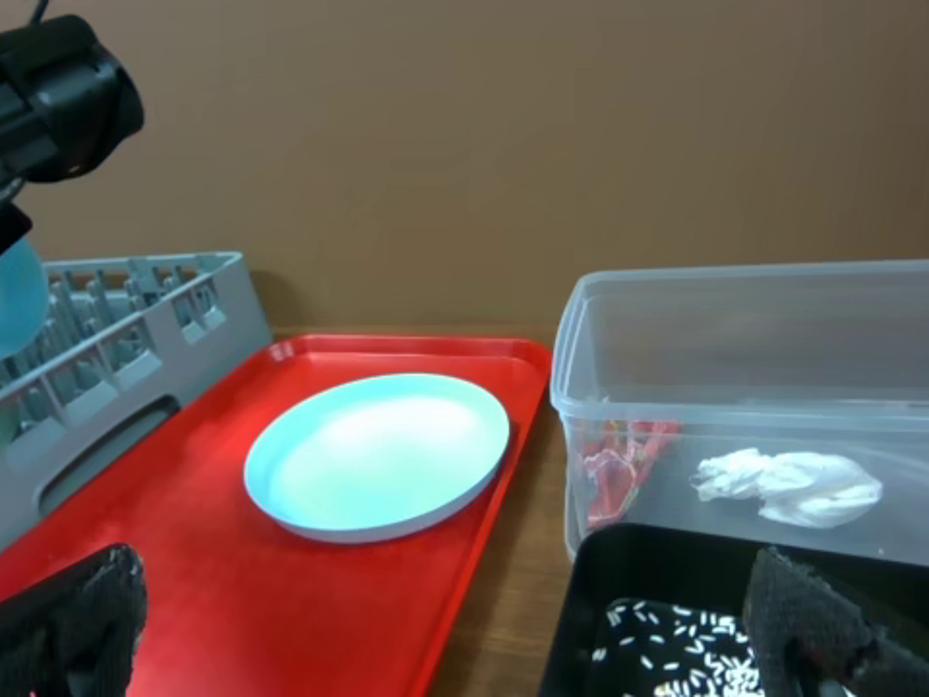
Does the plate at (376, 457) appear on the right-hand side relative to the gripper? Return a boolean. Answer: false
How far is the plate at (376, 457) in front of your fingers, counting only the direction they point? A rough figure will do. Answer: 31 centimeters
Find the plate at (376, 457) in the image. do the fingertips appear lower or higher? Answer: lower
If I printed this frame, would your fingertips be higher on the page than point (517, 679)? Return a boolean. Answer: true
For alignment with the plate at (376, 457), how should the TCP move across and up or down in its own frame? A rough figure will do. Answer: left: 5 centimeters, down: 19 centimeters
